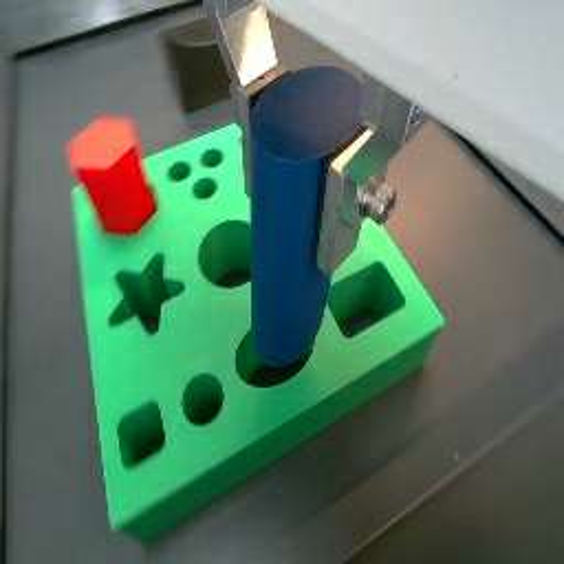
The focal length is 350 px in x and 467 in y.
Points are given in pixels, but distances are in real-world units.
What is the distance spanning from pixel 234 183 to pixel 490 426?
249mm

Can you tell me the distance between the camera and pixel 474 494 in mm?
204

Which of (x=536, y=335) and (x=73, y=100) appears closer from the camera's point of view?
(x=536, y=335)

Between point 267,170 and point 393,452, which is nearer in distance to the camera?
point 267,170

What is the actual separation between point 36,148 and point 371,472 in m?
0.46

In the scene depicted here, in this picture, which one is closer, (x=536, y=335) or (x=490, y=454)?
(x=490, y=454)

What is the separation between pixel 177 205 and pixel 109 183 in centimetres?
5.9

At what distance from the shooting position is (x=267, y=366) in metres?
0.27

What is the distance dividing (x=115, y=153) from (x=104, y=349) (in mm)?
106

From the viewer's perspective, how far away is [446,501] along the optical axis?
8.53 inches

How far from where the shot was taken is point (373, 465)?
0.798ft

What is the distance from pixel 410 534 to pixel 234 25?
22.1 cm

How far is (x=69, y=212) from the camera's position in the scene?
370 millimetres

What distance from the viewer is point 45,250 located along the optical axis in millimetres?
347

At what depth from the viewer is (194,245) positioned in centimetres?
27.6

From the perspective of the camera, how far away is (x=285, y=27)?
54.1 centimetres

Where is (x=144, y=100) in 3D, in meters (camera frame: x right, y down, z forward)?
(-0.177, -0.187, 0.462)

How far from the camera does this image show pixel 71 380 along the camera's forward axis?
28.1cm

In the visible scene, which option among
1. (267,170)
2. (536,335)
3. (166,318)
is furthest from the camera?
(536,335)

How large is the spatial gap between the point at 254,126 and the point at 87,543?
234 mm

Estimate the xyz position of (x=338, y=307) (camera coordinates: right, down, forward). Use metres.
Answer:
(0.050, 0.014, 0.276)

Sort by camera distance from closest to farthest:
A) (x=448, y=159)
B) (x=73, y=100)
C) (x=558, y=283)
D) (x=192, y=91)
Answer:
(x=558, y=283)
(x=448, y=159)
(x=192, y=91)
(x=73, y=100)

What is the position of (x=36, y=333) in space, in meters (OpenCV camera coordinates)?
(-0.211, 0.033, 0.301)
